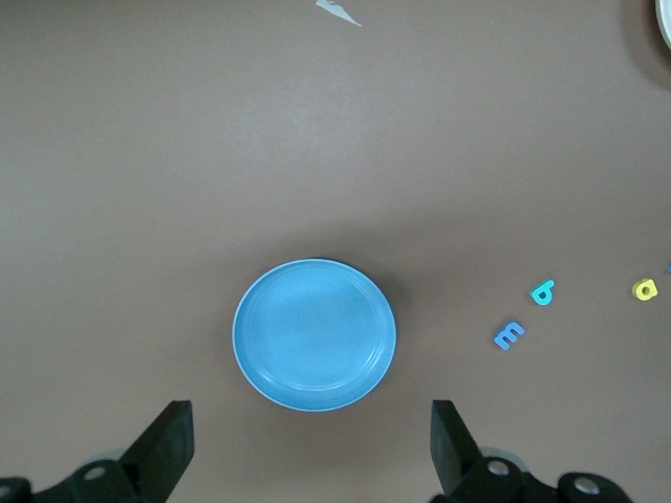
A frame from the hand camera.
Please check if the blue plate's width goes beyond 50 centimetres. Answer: no
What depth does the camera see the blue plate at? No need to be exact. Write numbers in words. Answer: fifty-one centimetres
